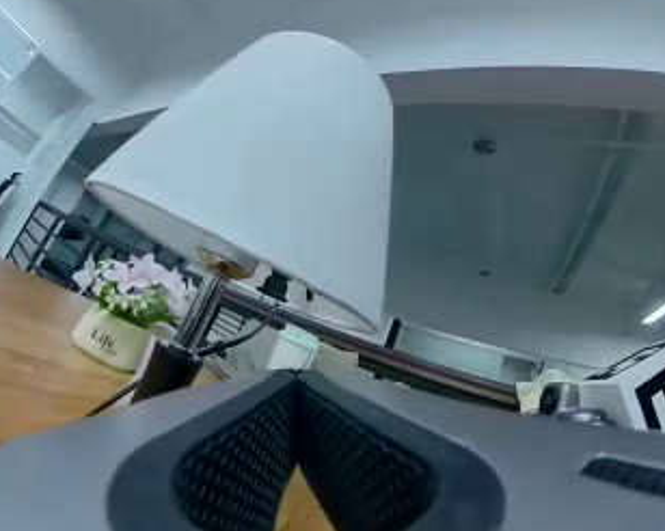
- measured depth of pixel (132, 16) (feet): 9.0
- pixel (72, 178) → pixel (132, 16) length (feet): 12.1
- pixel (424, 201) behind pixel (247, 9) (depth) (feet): 4.6
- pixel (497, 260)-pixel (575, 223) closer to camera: pixel (575, 223)
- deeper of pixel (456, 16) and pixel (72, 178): pixel (72, 178)
